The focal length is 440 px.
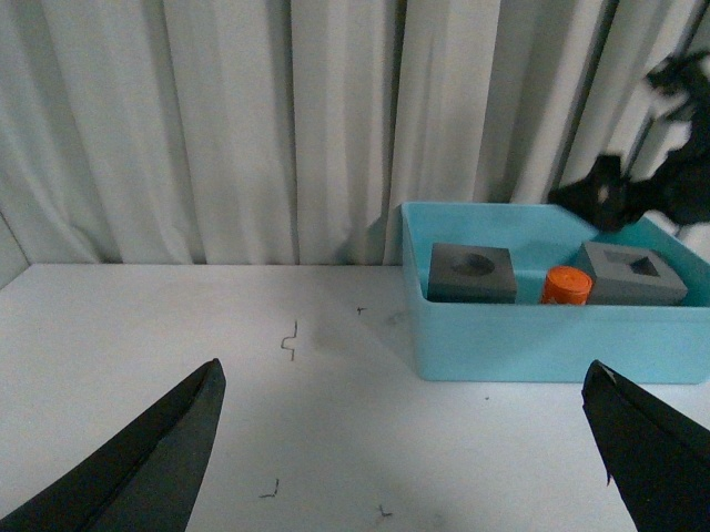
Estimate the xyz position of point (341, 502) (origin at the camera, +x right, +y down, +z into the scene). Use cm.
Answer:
(-1.1, 17.9, 34.2)

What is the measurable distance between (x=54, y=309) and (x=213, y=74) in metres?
0.350

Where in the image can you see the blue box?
(534,333)

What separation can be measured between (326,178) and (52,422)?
38.7 centimetres

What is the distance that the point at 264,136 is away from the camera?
0.539 m

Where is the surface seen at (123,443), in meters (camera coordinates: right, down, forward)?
(-0.038, 0.028, 0.072)

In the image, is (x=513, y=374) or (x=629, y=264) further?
(x=629, y=264)

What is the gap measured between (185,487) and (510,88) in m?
0.553

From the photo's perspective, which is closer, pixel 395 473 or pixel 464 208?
pixel 395 473

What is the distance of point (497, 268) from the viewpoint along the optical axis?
0.472 metres

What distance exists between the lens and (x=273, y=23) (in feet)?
1.569

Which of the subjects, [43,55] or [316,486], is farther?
[43,55]

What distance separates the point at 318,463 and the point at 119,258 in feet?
1.502

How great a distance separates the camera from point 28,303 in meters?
0.561

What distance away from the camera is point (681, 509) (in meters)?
0.074

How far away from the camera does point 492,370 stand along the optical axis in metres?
0.439

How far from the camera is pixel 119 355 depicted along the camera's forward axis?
0.486 meters

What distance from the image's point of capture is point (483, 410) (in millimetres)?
423
